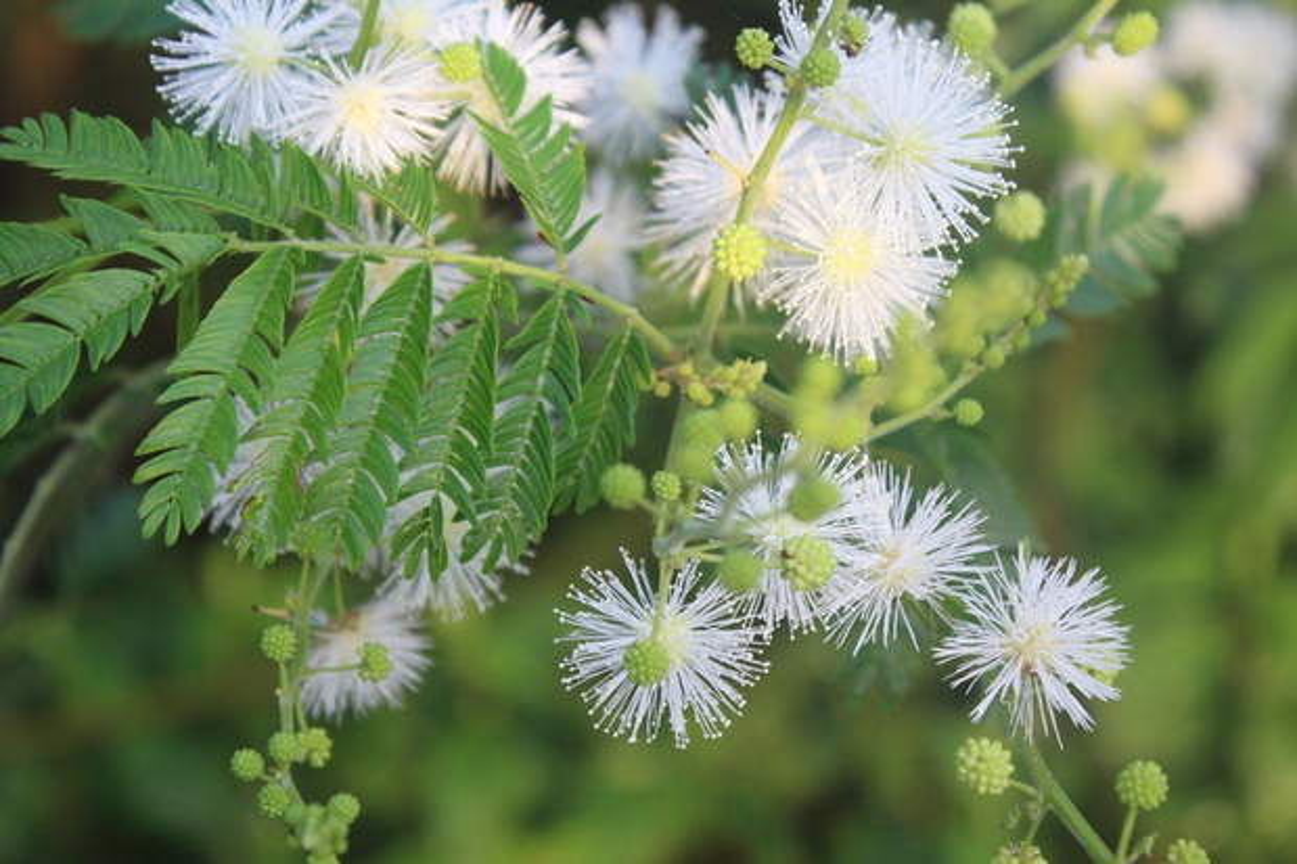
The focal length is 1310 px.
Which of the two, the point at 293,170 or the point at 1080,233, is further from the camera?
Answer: point at 1080,233
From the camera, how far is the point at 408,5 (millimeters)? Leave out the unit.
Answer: 115
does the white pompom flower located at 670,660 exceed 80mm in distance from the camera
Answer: yes
